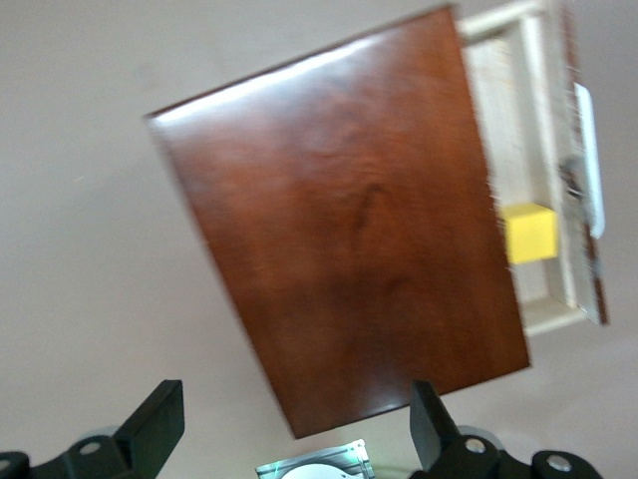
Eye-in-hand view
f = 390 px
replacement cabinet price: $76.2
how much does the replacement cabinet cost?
it costs $76.2.
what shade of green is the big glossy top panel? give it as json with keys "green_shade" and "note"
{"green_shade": null, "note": "the panel isn't green, it's reddish-brown wood"}
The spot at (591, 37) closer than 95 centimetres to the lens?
yes
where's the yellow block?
in the open drawer
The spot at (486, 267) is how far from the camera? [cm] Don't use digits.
thirty-five centimetres
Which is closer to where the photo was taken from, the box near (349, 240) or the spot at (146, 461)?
the spot at (146, 461)
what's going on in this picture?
a black two-fingered gripper is over a pale surface with a glossy reddish-brown wooden cabinet whose drawer is pulled open, showing a yellow block inside.
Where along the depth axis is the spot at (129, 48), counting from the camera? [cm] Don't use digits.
forty-eight centimetres
